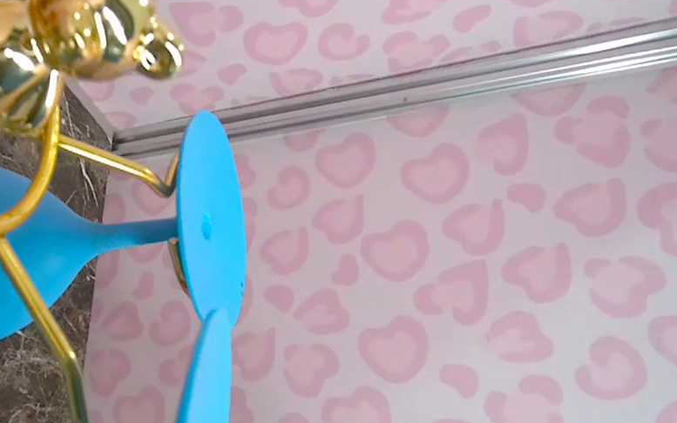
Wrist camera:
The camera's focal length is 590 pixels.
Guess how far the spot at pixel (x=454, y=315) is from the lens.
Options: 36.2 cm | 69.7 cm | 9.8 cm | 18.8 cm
69.7 cm
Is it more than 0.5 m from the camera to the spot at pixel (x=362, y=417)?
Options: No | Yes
Yes
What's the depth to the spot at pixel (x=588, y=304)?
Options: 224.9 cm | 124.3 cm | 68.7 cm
68.7 cm
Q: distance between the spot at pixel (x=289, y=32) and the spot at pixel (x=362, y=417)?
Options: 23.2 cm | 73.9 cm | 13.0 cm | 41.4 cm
41.4 cm
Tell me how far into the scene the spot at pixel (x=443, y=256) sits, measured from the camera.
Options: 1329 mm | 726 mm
726 mm
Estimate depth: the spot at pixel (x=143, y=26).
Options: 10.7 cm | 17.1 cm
10.7 cm
